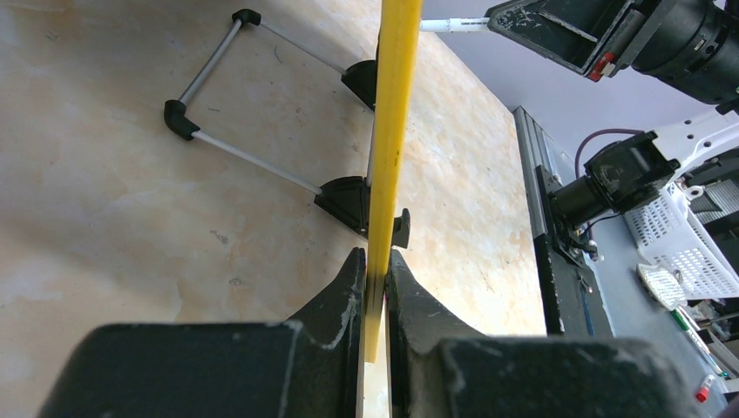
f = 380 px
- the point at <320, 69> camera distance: 35 cm
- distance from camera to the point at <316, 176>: 27 cm
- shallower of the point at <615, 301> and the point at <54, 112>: The point at <54, 112>
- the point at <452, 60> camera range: 66 cm
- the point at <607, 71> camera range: 27 cm
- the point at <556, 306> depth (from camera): 41 cm
